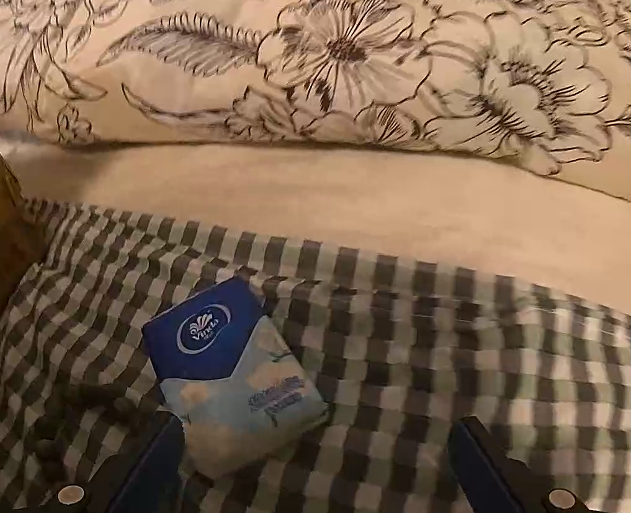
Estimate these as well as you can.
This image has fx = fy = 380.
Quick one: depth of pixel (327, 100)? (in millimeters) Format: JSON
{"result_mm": 222}
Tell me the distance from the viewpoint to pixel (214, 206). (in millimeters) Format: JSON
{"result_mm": 231}
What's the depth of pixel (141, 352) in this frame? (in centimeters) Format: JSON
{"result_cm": 16.6}
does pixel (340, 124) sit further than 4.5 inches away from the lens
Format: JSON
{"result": true}
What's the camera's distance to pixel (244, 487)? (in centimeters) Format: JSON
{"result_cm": 12.2}
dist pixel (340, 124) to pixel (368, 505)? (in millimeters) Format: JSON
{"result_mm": 209}
